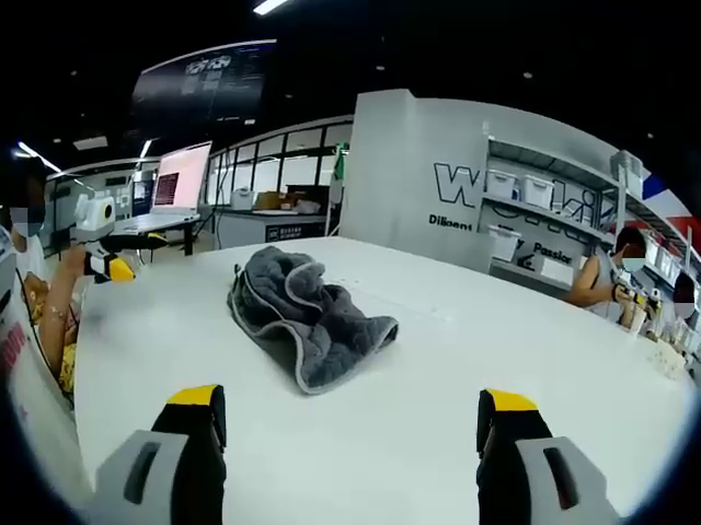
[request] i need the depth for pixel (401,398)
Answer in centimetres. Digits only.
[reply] 22.7
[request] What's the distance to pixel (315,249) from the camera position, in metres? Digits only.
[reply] 0.865
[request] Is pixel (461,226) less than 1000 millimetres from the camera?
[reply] no
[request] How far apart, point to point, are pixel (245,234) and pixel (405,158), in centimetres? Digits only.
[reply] 202.2
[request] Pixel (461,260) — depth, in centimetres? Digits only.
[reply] 226.2
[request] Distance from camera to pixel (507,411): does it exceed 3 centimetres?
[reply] yes
